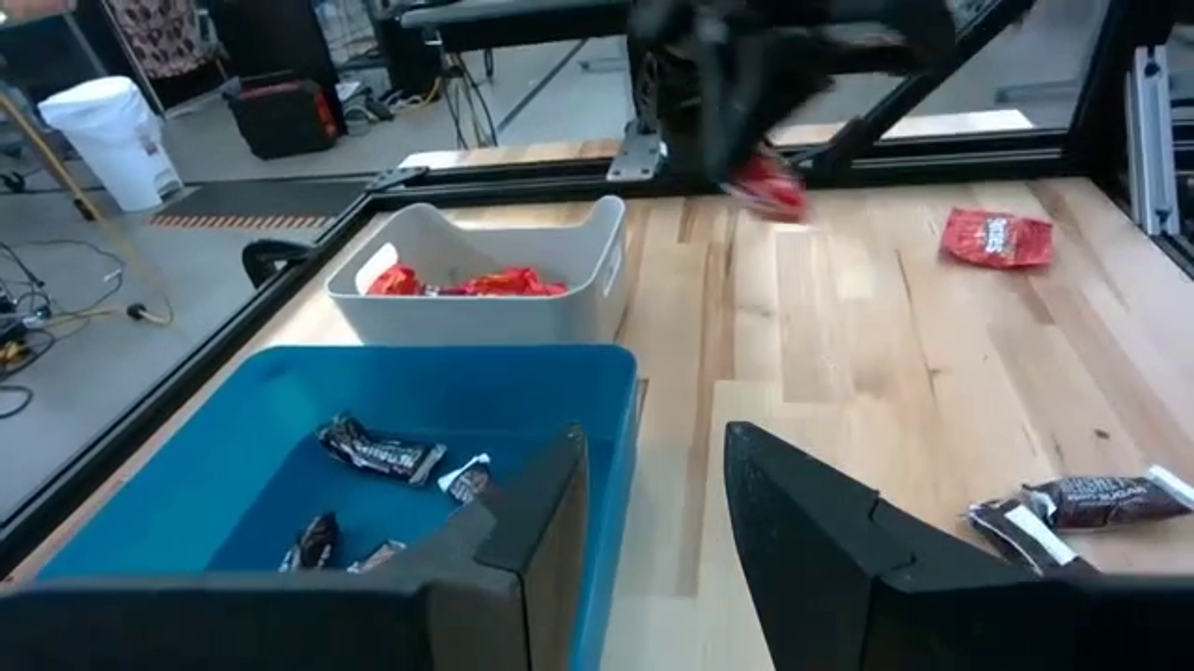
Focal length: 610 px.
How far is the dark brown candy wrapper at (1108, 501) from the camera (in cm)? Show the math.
Actual size ≈ 2.1 cm
Opposite edges: (1106, 478), (1111, 524)
Apparent size = √((1111 − 1106)² + (524 − 478)²) = 46 px
Distance from the camera = focal length × actual size / apparent size = 610 × 2.1 / 46 = 27.8 cm
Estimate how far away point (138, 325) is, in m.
2.374
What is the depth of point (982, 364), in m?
0.377
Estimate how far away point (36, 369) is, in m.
2.202
